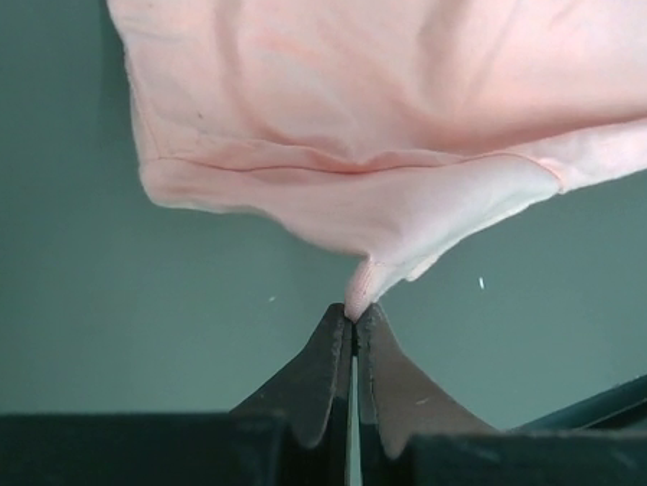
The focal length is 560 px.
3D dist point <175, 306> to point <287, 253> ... 0.065 metres.
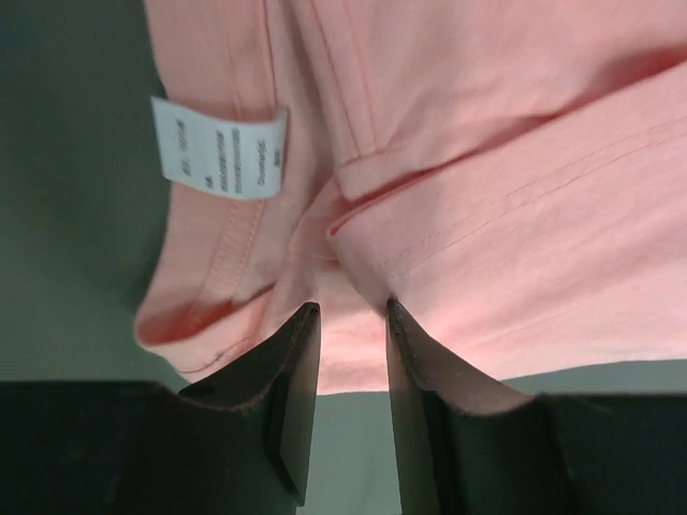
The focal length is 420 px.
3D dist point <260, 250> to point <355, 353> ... 0.067 metres.
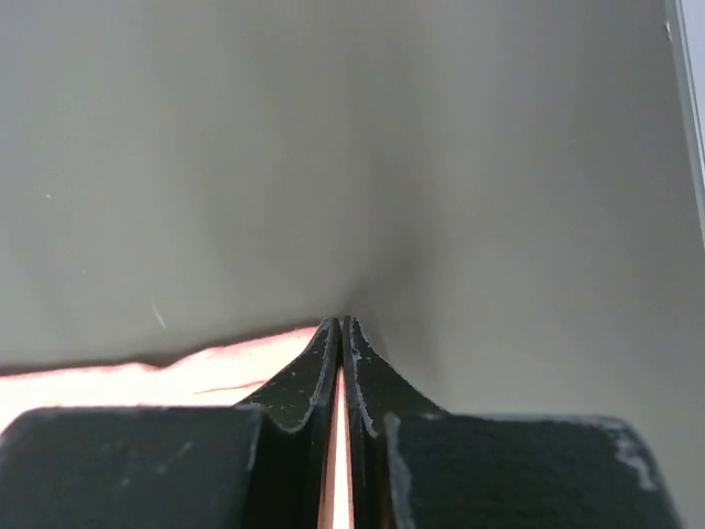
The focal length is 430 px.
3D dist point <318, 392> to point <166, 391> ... 0.109 metres.
